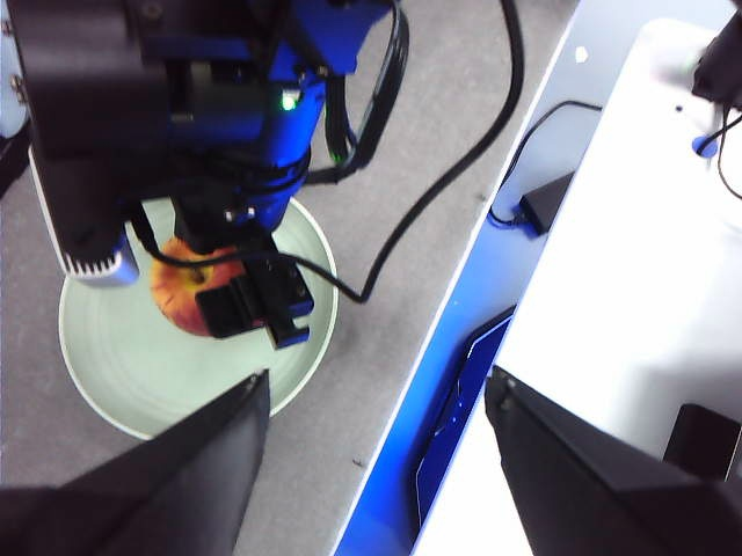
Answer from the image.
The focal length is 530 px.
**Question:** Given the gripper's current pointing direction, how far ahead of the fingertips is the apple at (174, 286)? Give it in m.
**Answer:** 0.186 m

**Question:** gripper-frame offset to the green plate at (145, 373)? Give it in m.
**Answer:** Left 0.169 m, down 0.126 m, forward 0.219 m

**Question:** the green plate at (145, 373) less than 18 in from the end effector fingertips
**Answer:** Yes

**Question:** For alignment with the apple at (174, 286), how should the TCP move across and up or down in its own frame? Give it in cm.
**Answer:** Left 12.5 cm, down 4.6 cm

